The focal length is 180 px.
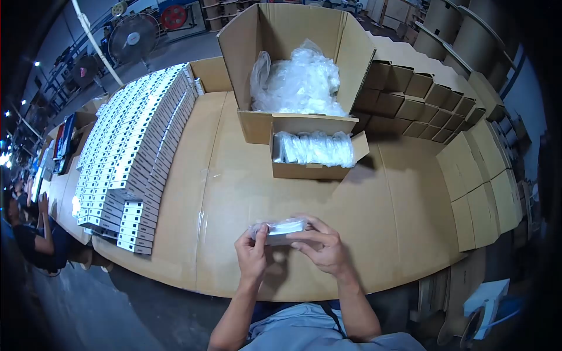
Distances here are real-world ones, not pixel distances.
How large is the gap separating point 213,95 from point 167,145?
12.02 inches

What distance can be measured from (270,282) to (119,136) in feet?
2.140

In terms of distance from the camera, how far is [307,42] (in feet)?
1.605

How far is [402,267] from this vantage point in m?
0.396

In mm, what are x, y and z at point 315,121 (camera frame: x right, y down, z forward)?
(98, -139, 438)

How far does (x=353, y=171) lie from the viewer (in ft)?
1.775

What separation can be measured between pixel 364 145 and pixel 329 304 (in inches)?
18.14

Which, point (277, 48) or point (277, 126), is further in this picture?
point (277, 48)

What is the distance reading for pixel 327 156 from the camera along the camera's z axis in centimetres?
45.2

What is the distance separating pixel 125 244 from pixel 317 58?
33.95 inches

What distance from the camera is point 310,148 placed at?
46.8cm

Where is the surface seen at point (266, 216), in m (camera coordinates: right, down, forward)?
(-0.030, 0.114, 0.495)

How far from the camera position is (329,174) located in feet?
1.730

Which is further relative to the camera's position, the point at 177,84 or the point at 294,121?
the point at 177,84

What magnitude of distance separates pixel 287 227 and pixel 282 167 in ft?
0.677

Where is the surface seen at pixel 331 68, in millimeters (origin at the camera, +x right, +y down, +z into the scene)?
(185, -365, 515)

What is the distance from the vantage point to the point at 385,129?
58.5cm

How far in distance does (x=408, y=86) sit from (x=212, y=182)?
70.2cm

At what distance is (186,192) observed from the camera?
1.754ft

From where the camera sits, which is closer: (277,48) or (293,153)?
(293,153)

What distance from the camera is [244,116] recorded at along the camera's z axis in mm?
471
